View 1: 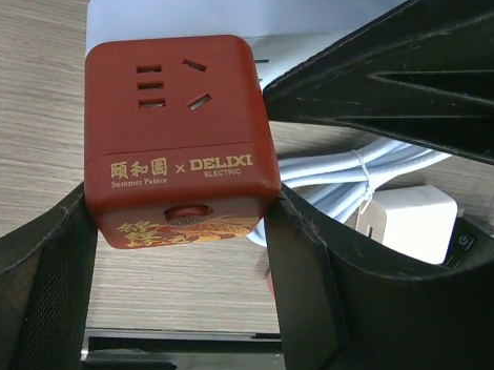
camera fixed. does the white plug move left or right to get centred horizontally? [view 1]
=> Left.
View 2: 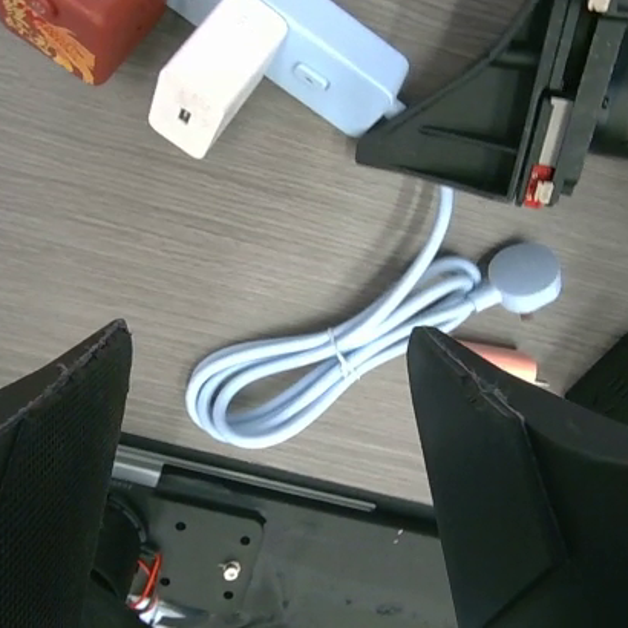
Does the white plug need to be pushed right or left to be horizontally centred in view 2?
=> Right.
